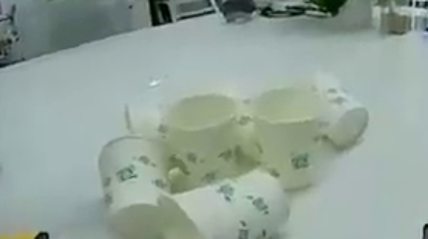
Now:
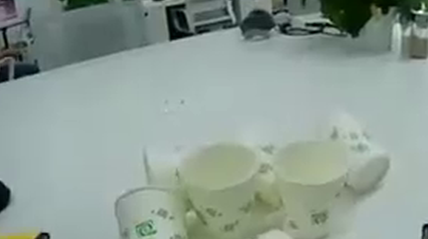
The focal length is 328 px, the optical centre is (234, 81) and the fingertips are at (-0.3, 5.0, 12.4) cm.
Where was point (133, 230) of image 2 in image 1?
[114, 177]
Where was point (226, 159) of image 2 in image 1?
[205, 106]
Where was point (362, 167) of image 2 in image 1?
[341, 118]
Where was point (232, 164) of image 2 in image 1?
[212, 109]
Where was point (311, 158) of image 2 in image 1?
[289, 103]
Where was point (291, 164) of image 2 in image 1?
[270, 107]
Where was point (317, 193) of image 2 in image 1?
[297, 137]
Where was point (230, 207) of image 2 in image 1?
[211, 154]
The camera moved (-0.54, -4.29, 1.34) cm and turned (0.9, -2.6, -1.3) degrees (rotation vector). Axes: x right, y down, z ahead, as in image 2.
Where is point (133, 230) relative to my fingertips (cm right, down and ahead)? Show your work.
In image 1: (114, 177)
Lens distortion: too large to triangulate
Estimated depth: about 24.3 cm
Right of the camera: about -8.4 cm
Down from the camera: about 12.4 cm
Offset = (right, down, depth) - fingertips = (-8.4, 12.4, 24.3) - (-0.3, 5.0, 12.4) = (-8.1, 7.4, 11.9) cm
Would the fingertips close on that exact spot? no
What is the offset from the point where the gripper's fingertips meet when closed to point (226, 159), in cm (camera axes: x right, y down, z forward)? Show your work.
In image 1: (205, 106)
Lens distortion: small
Without the rotation = (205, 106) rotated by (-0.9, 2.6, 1.3) degrees = (219, 111)
Parallax in y = 111 - 159 = -48 px
Pixels from centre = 111 - 81 = 30 px
Depth = (focal length * move down - pixels from centre * move ahead) / parallax = (328 * (-4.29) - 30 * 1.34) / (-48) = (-1407.12 - 40.2) / (-48) = -1447.32 / (-48) = 30.2 cm
Right of the camera = (x - centre x) * depth / focal length = (226 - 234) * 30.2 / 328 = -0.7 cm
Down from the camera = (y - centre y) * depth / focal length = (159 - 81) * 30.2 / 328 = 7.2 cm
Offset = (right, down, depth) - fingertips = (-0.7, 7.2, 30.2) - (-0.3, 5.0, 12.4) = (-0.4, 2.2, 17.8) cm
Would the fingertips close on that exact spot? no
